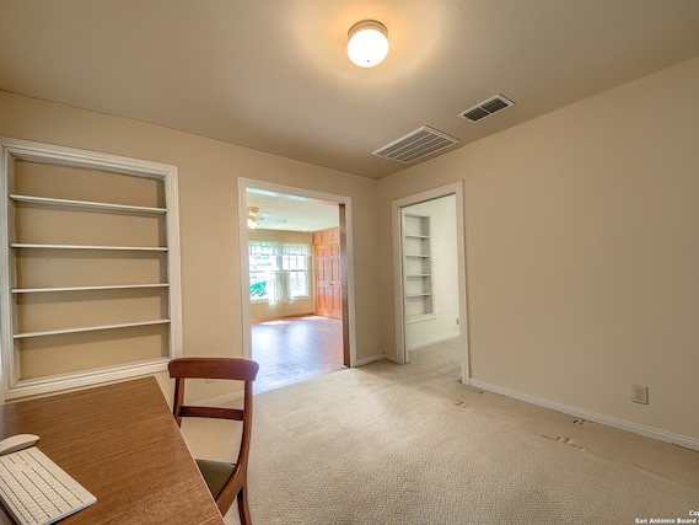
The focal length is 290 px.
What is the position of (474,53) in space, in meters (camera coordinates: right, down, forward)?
(0.75, -1.25, 1.76)

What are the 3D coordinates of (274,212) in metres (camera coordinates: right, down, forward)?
(-1.50, -1.01, 5.89)

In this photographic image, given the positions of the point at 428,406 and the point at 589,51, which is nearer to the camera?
the point at 589,51

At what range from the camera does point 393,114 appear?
2.43m

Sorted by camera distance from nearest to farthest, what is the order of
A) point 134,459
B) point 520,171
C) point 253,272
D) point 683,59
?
point 134,459
point 683,59
point 520,171
point 253,272

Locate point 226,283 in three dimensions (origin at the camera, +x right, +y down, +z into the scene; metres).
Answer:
(-1.19, 0.20, 2.83)

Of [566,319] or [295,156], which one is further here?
[295,156]

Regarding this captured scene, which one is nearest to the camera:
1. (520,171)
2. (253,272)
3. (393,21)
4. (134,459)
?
(134,459)

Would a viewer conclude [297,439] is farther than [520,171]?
No

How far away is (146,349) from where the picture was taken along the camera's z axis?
8.23 ft

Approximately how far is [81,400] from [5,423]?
210 millimetres

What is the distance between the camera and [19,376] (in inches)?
80.2

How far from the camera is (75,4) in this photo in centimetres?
139

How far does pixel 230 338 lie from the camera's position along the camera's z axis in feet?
9.24

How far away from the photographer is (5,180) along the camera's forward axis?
1.92m

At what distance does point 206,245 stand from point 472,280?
2.64 metres

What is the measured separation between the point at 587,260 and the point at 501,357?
1139 millimetres

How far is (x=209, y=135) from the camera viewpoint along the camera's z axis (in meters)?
2.74

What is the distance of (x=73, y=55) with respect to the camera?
1.71 m

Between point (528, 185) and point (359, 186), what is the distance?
6.56ft

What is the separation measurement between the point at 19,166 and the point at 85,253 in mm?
725

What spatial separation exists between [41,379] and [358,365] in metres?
2.88

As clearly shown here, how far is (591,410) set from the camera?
7.50 feet
